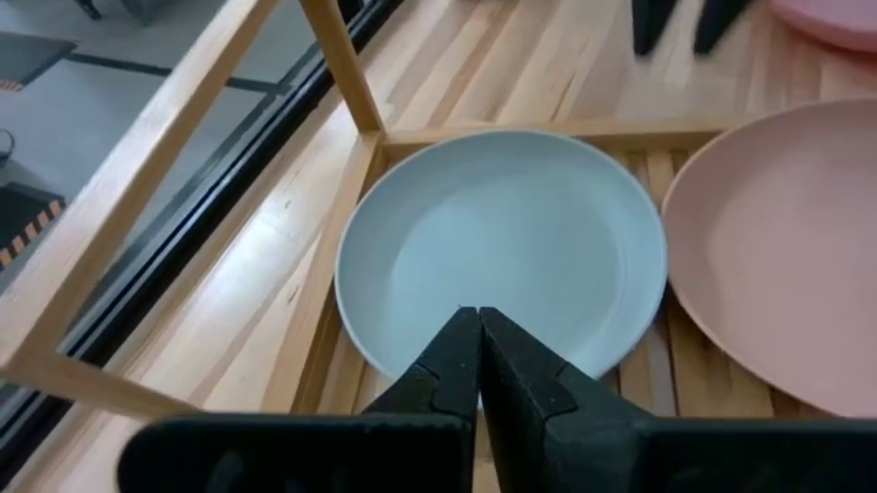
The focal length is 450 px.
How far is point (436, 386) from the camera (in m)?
0.065
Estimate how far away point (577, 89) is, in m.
0.380
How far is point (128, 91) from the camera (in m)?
2.318
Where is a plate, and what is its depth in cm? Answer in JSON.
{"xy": [507, 223], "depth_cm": 30.7}
